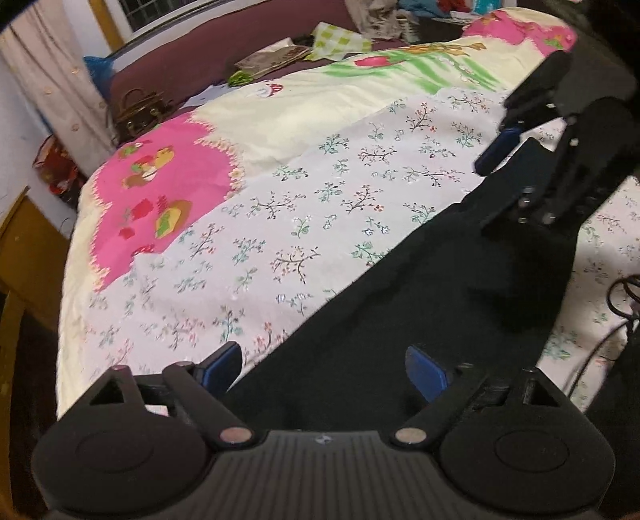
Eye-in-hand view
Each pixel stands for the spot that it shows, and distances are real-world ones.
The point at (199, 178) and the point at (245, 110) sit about 8.2 inches from each other.
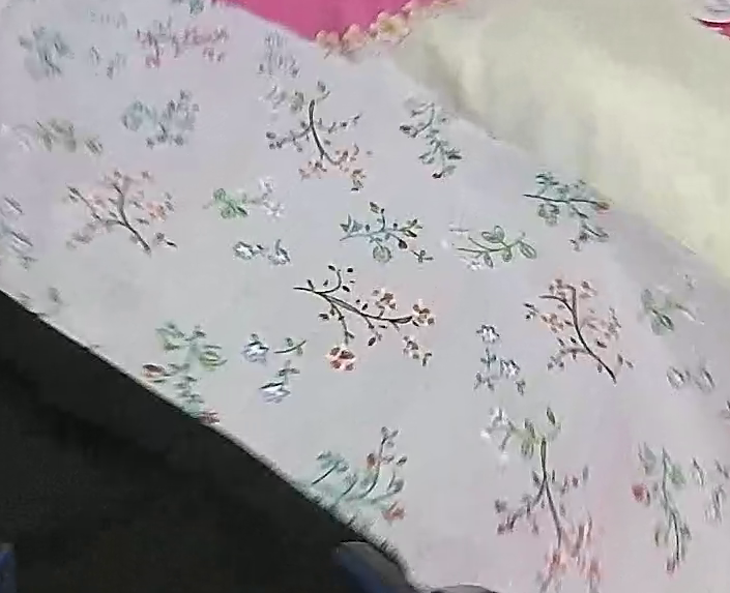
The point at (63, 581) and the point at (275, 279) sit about 6.2 inches from each other.
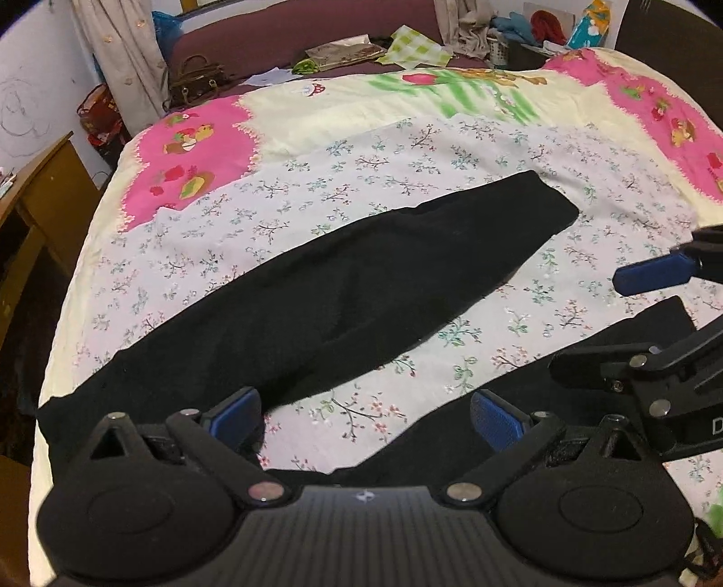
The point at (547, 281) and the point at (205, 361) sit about 16.2 inches from each other.
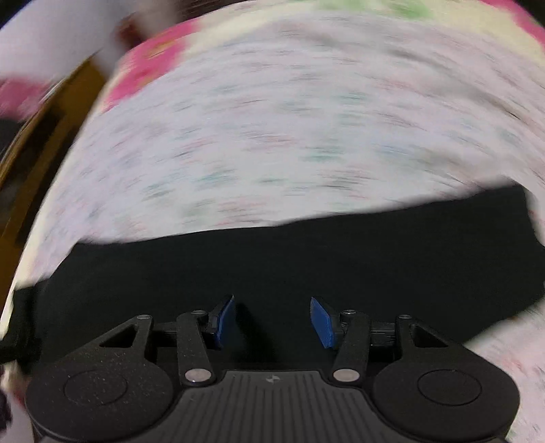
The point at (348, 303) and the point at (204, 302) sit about 4.3 inches from each other.
